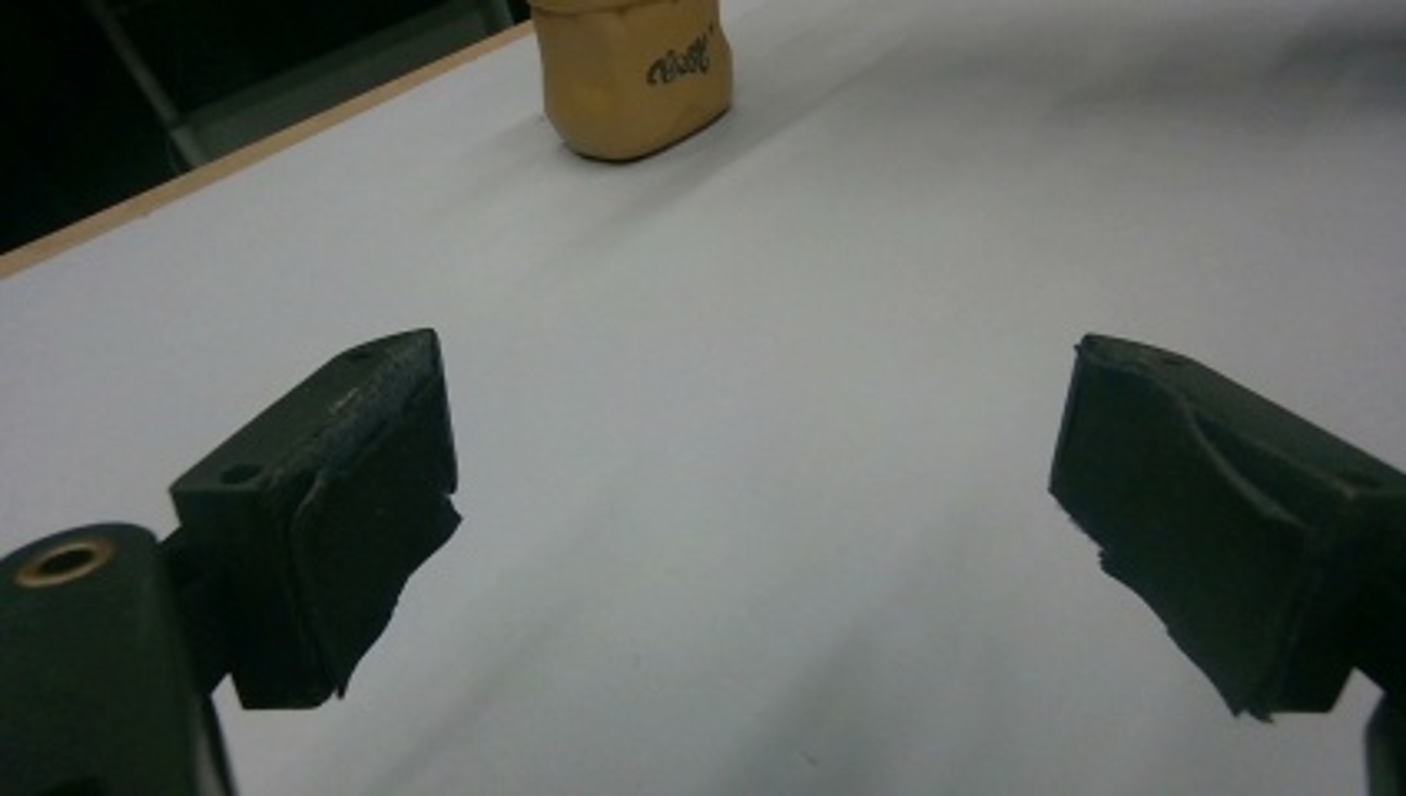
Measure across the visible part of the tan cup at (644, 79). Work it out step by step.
Real span ≈ 7.9 cm
Edge pixels: (545, 79), (731, 79)
Apparent span = 731 − 545 = 186 px
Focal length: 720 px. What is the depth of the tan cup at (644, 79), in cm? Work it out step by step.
Depth = focal length × real span ÷ apparent span = 720 × 7.9 ÷ 186 = 30.6 cm
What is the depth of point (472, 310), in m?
0.247
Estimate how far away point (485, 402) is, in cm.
21.0
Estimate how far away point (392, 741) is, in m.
0.141
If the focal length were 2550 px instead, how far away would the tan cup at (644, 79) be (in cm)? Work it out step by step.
Depth = focal length × real span ÷ apparent span = 2550 × 7.9 ÷ 186 = 108.3 cm
